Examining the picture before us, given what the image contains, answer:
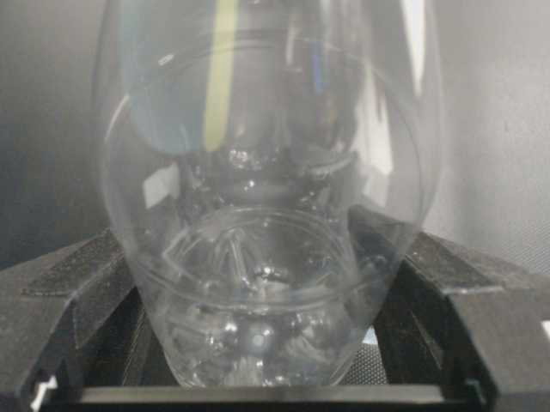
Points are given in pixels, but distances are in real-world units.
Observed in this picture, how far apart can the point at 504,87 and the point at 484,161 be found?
32mm

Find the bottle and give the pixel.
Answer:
[267, 197]

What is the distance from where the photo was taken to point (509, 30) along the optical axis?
0.686 feet

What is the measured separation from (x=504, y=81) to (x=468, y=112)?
0.019 metres

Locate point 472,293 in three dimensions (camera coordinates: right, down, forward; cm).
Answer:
(3.2, 1.4, 8.4)

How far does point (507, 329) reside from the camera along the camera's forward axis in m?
0.078

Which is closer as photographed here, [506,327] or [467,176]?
[506,327]

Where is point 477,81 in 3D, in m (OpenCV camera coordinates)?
(0.079, -0.045, 0.204)

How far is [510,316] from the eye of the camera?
79 millimetres

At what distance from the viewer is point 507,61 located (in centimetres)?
20.6

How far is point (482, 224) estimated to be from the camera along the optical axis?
0.189 m

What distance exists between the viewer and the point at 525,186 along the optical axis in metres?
0.194

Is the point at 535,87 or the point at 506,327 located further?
the point at 535,87

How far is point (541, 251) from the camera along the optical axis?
0.187 metres

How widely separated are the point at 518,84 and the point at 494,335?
0.509ft

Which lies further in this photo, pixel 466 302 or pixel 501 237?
pixel 501 237

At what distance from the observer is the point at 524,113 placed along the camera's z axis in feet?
0.660

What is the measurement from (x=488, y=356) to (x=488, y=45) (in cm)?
16.6
